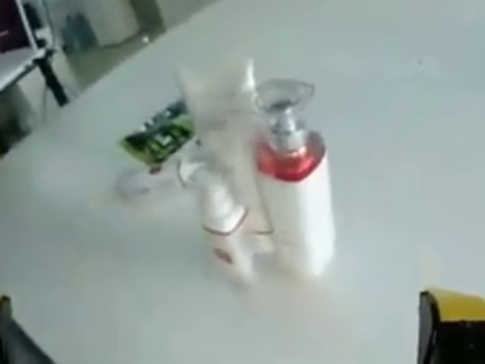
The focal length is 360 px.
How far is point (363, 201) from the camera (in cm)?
32.4
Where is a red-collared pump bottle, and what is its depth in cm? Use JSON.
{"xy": [291, 151], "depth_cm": 20.7}
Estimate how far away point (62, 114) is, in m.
0.737
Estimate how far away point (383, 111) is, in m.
0.425
